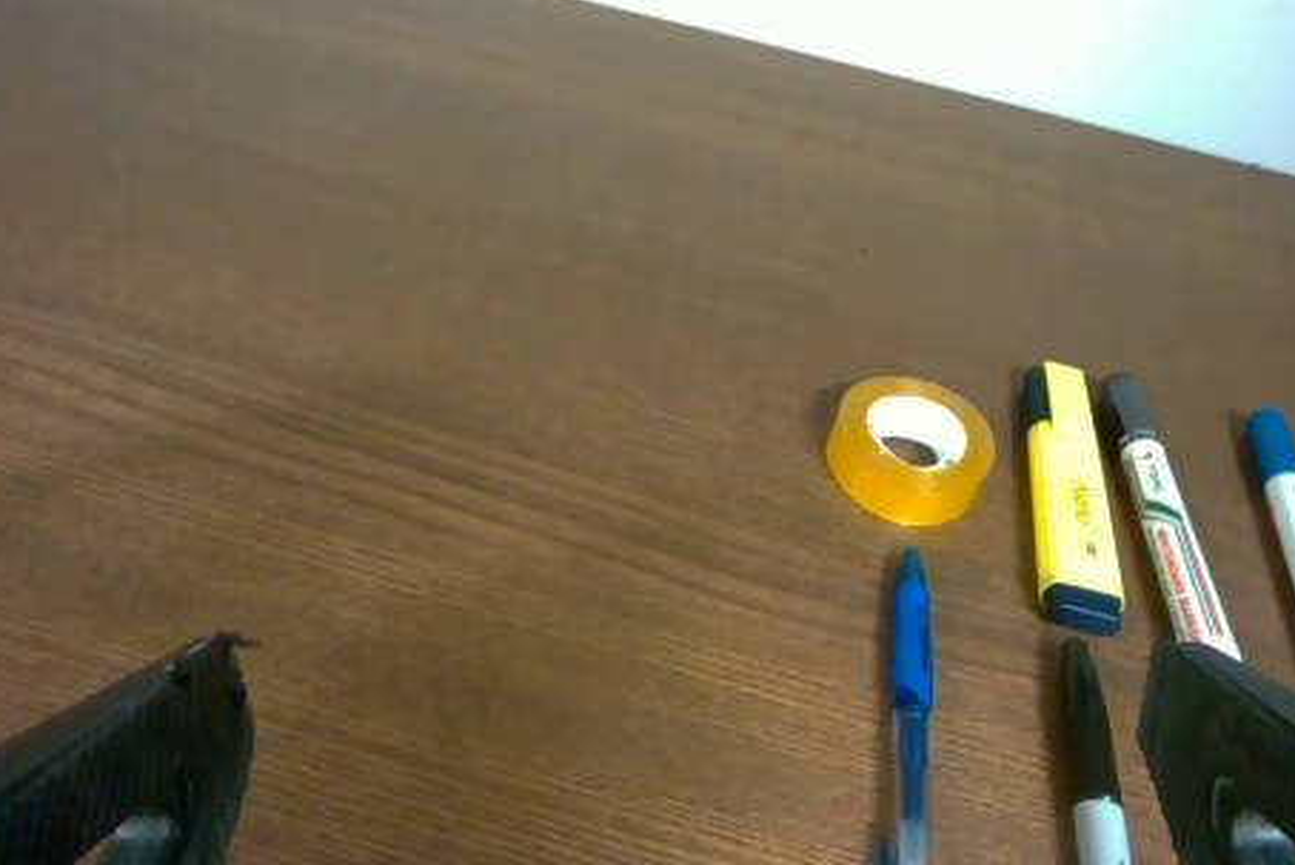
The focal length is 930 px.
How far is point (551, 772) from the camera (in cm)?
23.2
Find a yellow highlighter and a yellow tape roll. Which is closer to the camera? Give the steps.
Yellow highlighter: pixel (1076, 555), depth ≈ 29.5 cm
Yellow tape roll: pixel (899, 412), depth ≈ 33.1 cm
Compare the depths: 29.5 < 33.1
Closer: yellow highlighter
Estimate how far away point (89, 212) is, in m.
0.364
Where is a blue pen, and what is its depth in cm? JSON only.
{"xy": [914, 638], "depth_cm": 26.7}
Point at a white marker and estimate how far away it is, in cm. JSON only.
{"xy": [1185, 578], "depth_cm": 29.6}
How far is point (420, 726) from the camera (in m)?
0.235
